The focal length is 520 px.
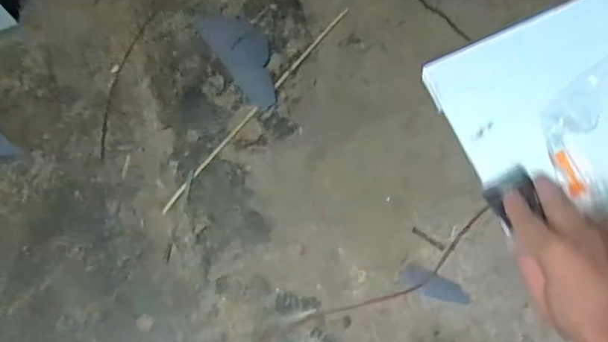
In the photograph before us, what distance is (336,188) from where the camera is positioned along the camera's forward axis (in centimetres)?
136.6

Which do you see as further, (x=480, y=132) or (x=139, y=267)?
(x=139, y=267)

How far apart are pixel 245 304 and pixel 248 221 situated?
211 mm

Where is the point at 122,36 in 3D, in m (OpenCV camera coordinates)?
(-0.536, -0.399, 1.540)

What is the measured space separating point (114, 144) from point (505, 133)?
4.029ft

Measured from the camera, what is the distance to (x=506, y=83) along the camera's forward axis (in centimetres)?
46.4

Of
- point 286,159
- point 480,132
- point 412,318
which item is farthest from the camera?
point 286,159

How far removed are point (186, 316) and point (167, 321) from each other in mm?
55

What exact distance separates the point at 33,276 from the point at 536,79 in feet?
4.422

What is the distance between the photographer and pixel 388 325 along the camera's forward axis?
4.157 ft

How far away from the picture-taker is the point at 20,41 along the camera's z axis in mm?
1502

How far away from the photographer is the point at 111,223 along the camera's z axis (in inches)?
54.86

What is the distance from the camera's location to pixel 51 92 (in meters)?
1.502

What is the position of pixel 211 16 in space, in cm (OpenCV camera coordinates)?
(-27.7, -46.4, 155.4)

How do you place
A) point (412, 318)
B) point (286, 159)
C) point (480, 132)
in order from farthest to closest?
1. point (286, 159)
2. point (412, 318)
3. point (480, 132)

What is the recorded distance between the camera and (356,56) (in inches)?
57.38

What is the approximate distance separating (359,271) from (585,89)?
0.919m

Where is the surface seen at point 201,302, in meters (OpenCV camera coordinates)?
(-0.263, 0.336, 1.322)

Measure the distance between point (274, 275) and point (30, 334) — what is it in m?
0.658

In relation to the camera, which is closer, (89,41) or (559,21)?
(559,21)

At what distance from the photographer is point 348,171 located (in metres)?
1.378

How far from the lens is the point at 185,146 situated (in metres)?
1.416

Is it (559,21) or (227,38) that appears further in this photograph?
(227,38)
